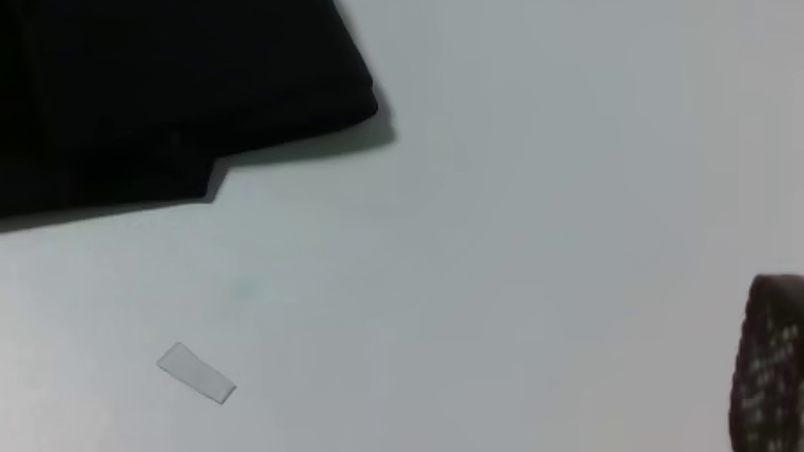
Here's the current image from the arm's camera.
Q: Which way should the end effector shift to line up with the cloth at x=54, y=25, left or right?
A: left
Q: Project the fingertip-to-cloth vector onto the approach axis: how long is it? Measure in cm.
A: 34.2
